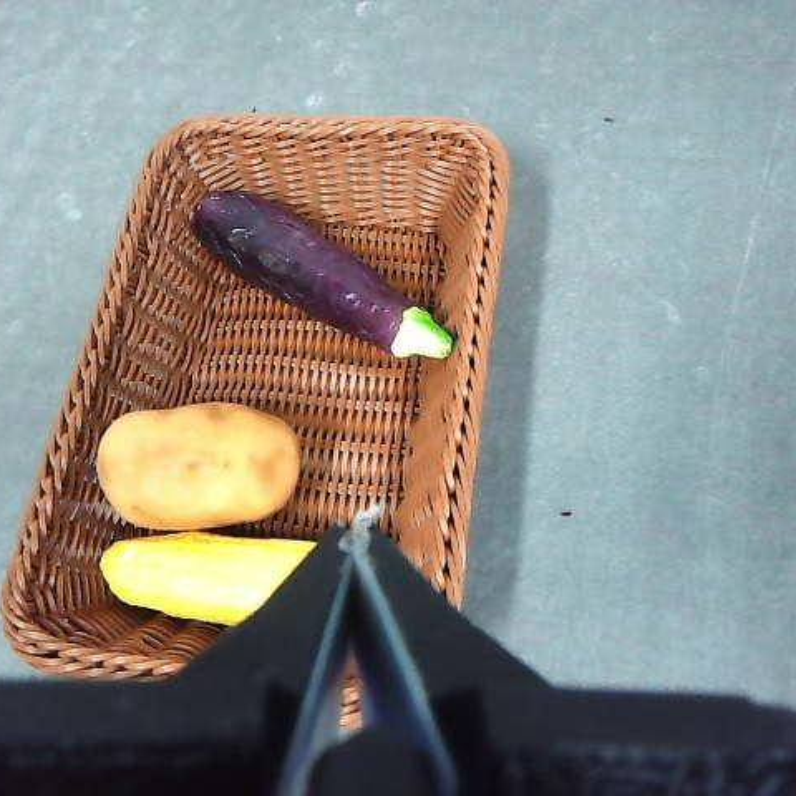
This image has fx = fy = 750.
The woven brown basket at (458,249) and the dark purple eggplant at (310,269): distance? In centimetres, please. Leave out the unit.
8

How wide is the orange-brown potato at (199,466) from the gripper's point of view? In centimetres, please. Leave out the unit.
5

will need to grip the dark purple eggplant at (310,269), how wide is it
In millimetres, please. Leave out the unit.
37

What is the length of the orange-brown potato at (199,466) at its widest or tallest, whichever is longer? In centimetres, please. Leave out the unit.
9

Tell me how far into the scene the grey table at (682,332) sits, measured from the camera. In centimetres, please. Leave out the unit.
39

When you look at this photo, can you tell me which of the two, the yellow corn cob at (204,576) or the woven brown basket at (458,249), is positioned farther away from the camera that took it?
woven brown basket

